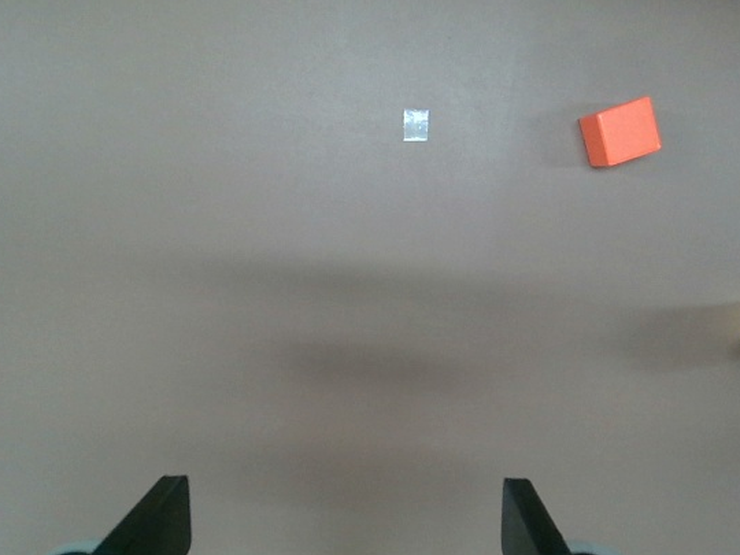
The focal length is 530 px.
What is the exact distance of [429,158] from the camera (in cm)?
53.8

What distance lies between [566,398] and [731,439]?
19.5 centimetres

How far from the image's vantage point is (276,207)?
554 mm

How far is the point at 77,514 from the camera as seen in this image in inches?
25.07

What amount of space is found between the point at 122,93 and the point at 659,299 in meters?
0.594

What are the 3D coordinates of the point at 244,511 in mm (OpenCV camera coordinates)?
(-149, 279, 627)

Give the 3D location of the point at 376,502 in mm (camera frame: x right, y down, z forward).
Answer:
(7, 264, 616)

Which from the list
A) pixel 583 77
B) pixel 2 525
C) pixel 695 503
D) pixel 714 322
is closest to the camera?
pixel 583 77

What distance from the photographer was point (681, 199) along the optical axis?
53.4 cm

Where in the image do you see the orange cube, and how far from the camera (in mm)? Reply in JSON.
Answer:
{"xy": [618, 132], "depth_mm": 479}

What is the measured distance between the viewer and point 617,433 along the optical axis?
0.586 metres

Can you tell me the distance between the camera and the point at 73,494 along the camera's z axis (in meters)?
0.631

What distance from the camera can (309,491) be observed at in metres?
0.617

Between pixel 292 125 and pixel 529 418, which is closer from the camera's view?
pixel 292 125

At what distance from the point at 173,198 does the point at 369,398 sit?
0.300m

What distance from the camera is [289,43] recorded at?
0.523m

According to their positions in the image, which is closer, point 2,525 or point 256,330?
point 256,330

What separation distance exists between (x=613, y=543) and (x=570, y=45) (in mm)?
558
